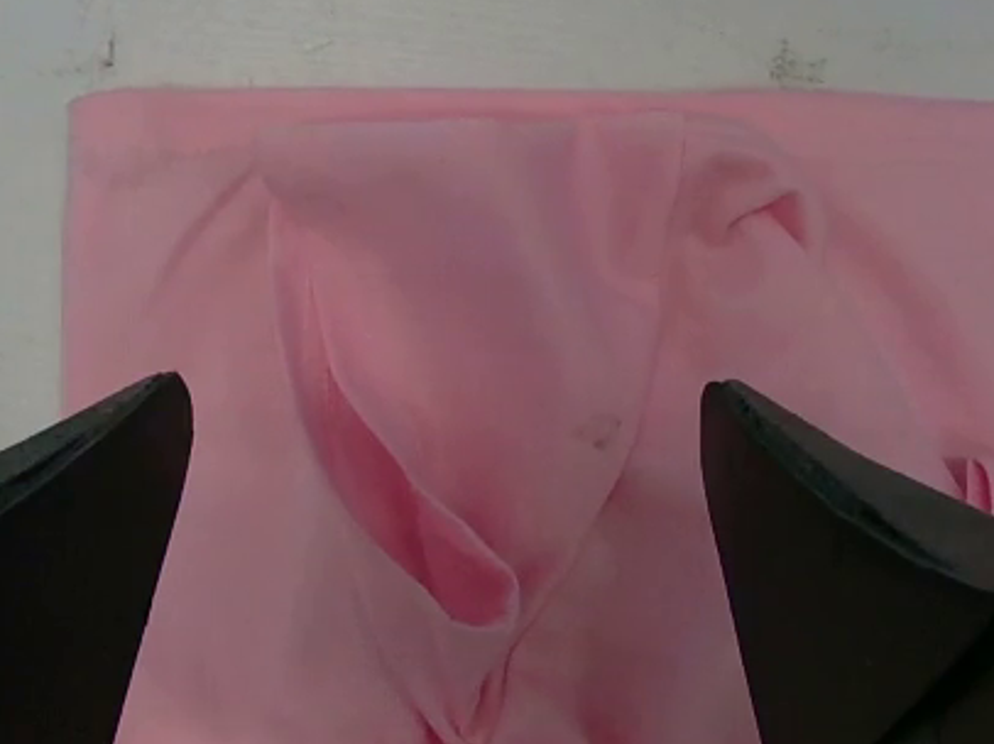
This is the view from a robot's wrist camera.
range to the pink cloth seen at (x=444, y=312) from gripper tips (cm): 11
